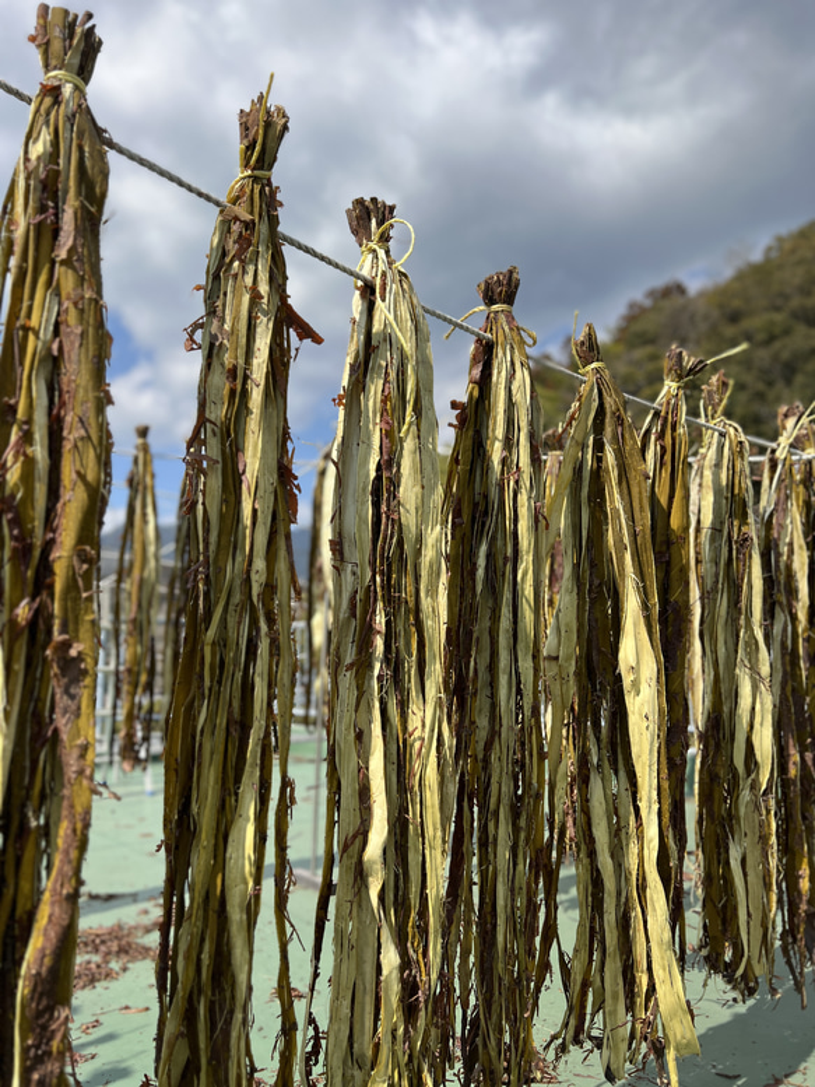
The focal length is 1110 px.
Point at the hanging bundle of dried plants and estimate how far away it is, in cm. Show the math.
Location: (733, 711)
Opposite edges: (720, 371), (741, 992)
Size in pixels = √((741 - 720)² + (992 - 371)²) = 621 px
Actual size ≈ 110.0 cm
Depth = focal length × actual size / size in pixels = 1110 × 110.0 / 621 = 196.6 cm
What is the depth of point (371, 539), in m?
1.466
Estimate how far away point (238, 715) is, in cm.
133.9
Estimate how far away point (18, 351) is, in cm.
121.0
